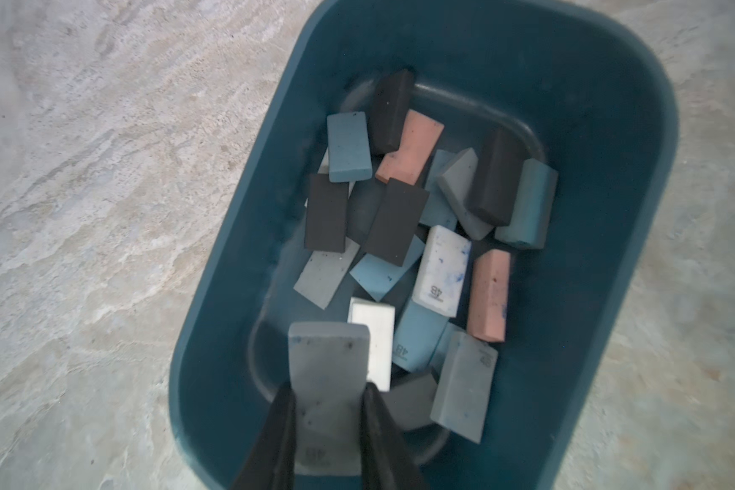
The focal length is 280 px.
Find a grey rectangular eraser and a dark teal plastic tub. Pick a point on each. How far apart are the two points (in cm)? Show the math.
Grey rectangular eraser: at (328, 356), depth ≈ 8.4 cm
Dark teal plastic tub: at (602, 71), depth ≈ 12.9 cm
Gap in the image plane ≈ 16.2 cm
Depth gap = 12.9 - 8.4 = 4.5 cm
Straight-line distance = √(gap in the image plane² + depth gap²) = √(16.2² + 4.5²) = 16.8 cm
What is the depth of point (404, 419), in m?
0.16
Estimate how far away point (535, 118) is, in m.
0.17
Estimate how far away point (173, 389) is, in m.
0.13
